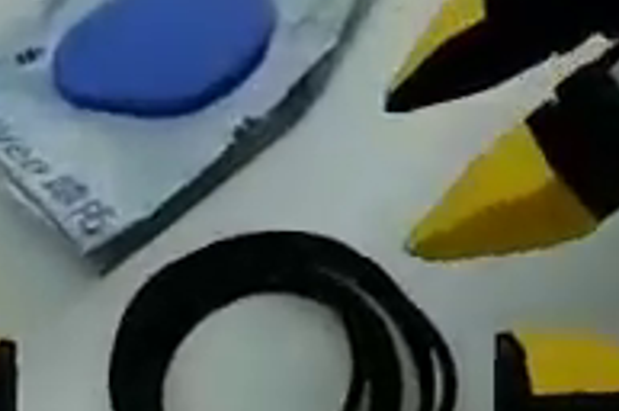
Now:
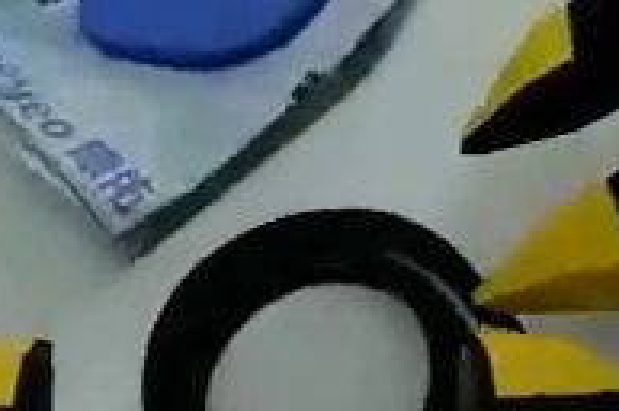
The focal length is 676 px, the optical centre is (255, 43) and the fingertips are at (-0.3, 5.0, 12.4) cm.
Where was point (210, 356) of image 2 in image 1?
[165, 354]
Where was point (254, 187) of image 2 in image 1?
[202, 215]
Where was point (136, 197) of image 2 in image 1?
[101, 222]
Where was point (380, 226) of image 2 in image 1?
[309, 245]
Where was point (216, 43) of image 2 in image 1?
[168, 93]
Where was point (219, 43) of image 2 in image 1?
[171, 93]
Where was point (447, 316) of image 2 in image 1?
[369, 319]
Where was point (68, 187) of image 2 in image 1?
[45, 213]
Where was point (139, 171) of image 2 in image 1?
[104, 201]
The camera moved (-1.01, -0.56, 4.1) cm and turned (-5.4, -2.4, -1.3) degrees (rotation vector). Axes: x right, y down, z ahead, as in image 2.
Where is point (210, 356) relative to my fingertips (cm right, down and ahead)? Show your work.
In image 1: (165, 354)
Lens distortion: large, but it mostly cancels out here
Corrected for the turn = (165, 354) rotated by (5.4, 2.4, 1.3) degrees = (190, 277)
Disparity in y = 277 - 356 = -79 px
Pixels from centre = 277 - 43 = 234 px
Depth = (focal length * move down - pixels from centre * move ahead) / disparity = (676 * (-0.56) - 234 * 4.1) / (-79) = (-378.56 - 959.4) / (-79) = -1337.96 / (-79) = 16.9 cm
Right of the camera ~ -1.2 cm
Down from the camera ~ 8.4 cm
From the fingertips = (right, down, depth) - fingertips = (-1.2, 8.4, 16.9) - (-0.3, 5.0, 12.4) = (-0.9, 3.4, 4.5) cm
If I closed now, would that point be between the fingertips? no
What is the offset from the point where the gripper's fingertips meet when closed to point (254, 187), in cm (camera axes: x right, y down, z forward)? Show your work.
In image 1: (202, 215)
Lens distortion: small
Corrected for the turn = (202, 215) rotated by (5.4, 2.4, 1.3) degrees = (228, 147)
Disparity in y = 147 - 187 = -40 px
Pixels from centre = 147 - 43 = 104 px
Depth = (focal length * move down - pixels from centre * move ahead) / disparity = (676 * (-0.56) - 104 * 4.1) / (-40) = (-378.56 - 426.4) / (-40) = -804.96 / (-40) = 20.1 cm
Right of the camera = (x - centre x) * depth / focal length = (254 - 255) * 20.1 / 676 = 0.0 cm
Down from the camera = (y - centre y) * depth / focal length = (187 - 43) * 20.1 / 676 = 4.3 cm
From the fingertips = (right, down, depth) - fingertips = (0.0, 4.3, 20.1) - (-0.3, 5.0, 12.4) = (0.3, -0.7, 7.7) cm
If I closed now, would that point be between the fingertips? no
